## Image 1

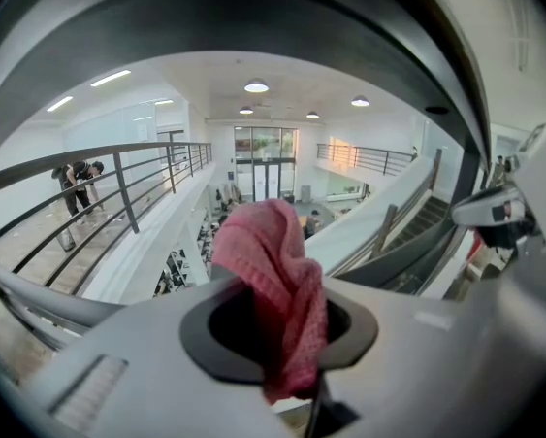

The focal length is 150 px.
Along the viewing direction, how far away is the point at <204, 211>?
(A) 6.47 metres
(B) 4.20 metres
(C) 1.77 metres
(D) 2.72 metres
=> B
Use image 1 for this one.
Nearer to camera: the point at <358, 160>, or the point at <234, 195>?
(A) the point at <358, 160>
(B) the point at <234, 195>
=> A
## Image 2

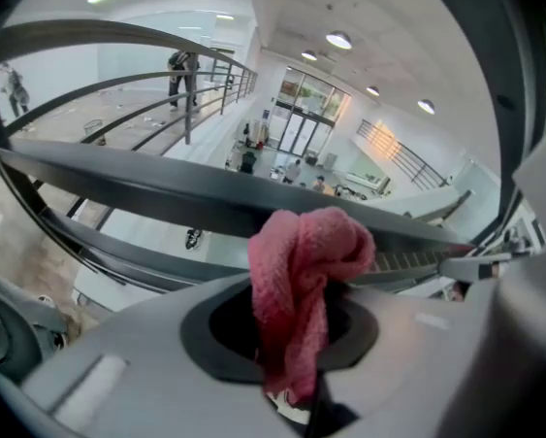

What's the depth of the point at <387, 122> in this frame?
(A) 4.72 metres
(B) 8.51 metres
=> A
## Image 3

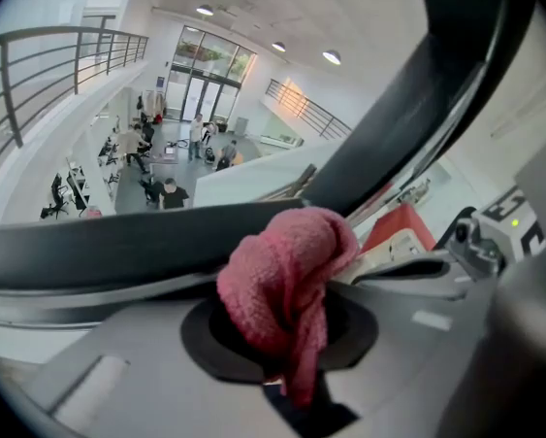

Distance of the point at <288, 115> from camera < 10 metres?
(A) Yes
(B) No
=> A
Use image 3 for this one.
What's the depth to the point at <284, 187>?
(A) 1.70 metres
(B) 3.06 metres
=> B
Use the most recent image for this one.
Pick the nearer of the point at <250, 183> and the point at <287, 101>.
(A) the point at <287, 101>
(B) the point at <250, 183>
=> B
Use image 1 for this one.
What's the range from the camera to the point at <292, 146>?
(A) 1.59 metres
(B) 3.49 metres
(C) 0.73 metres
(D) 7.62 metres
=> D
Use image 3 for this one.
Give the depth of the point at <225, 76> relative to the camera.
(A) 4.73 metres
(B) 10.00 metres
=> A
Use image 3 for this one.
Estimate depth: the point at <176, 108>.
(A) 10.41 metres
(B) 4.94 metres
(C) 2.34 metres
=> B
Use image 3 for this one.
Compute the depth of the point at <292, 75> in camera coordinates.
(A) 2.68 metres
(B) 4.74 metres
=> B
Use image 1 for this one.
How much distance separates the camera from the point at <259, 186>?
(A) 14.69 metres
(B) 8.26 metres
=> B
